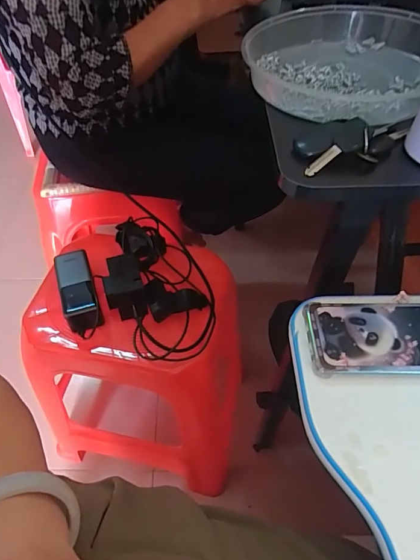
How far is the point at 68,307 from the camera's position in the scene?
580 millimetres

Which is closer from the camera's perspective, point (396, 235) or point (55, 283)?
point (396, 235)

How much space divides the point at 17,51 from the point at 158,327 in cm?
50.0

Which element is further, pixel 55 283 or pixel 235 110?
pixel 235 110

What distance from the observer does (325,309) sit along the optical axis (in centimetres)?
39.4

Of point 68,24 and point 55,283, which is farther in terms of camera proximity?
point 55,283

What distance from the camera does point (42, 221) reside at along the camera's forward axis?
2.864 ft

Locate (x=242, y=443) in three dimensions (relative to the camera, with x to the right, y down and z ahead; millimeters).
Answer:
(75, 408, 955)

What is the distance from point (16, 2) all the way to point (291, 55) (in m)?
0.372

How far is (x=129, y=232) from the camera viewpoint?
683 mm

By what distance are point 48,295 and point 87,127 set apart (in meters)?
0.300

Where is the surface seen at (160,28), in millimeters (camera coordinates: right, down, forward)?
(-74, -350, 586)

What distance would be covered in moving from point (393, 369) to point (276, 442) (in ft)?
2.139

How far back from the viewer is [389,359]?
14.14 inches

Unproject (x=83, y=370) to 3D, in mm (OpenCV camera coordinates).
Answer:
(-205, 148, 609)

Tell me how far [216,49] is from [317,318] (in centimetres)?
101.4

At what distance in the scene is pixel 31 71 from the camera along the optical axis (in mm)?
664

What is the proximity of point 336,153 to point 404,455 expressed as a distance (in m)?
0.268

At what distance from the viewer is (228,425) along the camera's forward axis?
98.3 centimetres

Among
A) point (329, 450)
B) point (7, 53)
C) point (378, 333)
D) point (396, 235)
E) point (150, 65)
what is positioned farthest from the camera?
point (7, 53)

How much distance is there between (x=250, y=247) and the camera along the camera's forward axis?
1.436m

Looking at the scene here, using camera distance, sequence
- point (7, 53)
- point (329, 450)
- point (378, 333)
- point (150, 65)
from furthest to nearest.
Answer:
point (7, 53) > point (150, 65) > point (378, 333) > point (329, 450)

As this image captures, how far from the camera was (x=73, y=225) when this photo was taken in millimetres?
883
